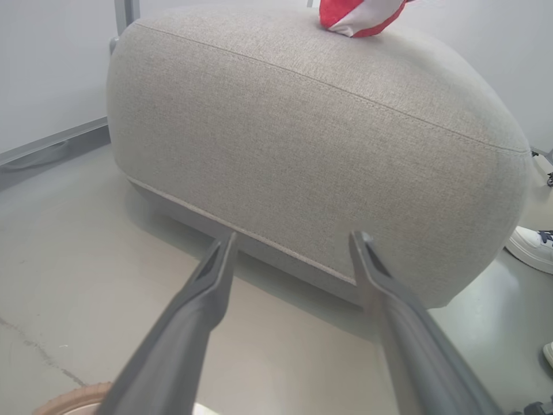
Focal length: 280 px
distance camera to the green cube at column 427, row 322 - Not visible.
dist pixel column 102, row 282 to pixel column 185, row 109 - 11.2 inches.
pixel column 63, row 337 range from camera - 14.2 inches.
